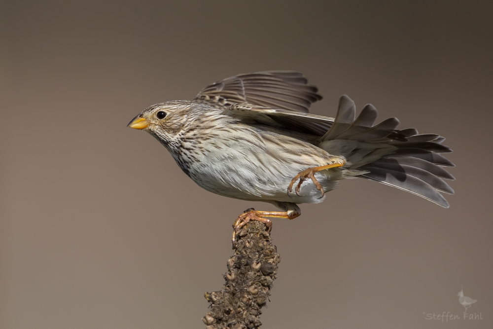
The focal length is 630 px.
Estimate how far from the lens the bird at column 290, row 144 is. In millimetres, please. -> It's 338 mm away.
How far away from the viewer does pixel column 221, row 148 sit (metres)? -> It's about 0.334 m away.
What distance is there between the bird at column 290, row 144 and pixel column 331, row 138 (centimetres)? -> Best guess: 2.2 cm.
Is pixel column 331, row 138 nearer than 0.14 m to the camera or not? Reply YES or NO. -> NO
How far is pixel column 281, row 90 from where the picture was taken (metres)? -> It's about 0.432 m away.
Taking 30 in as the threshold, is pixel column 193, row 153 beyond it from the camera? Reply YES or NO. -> NO
